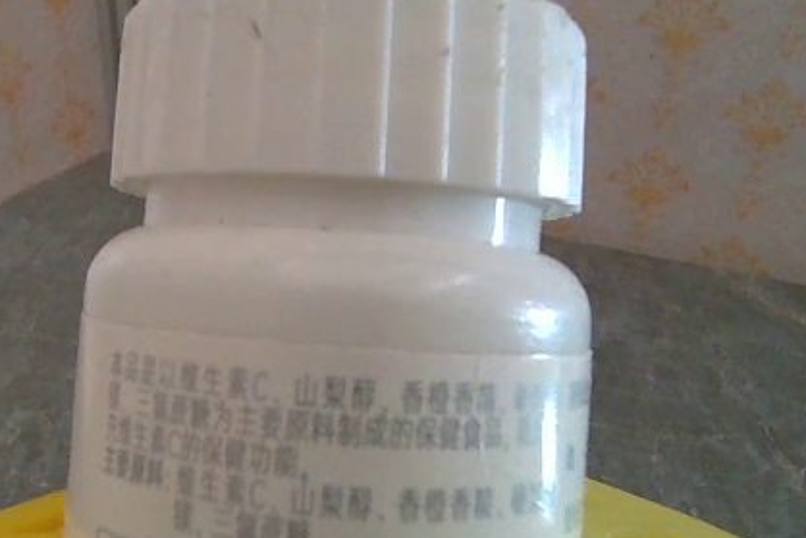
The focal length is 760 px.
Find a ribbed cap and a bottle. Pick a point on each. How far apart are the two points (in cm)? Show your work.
Ribbed cap: at (338, 68), depth ≈ 5.0 cm
Bottle: at (324, 492), depth ≈ 4.7 cm
Gap across the image ≈ 2.7 cm
Depth gap = 5.0 - 4.7 = 0.3 cm
Straight-line distance = √(gap across the image² + depth gap²) = √(2.7² + 0.3²) = 2.7 cm
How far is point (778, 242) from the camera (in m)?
0.569
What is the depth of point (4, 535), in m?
0.072
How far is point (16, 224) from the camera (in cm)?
59.3
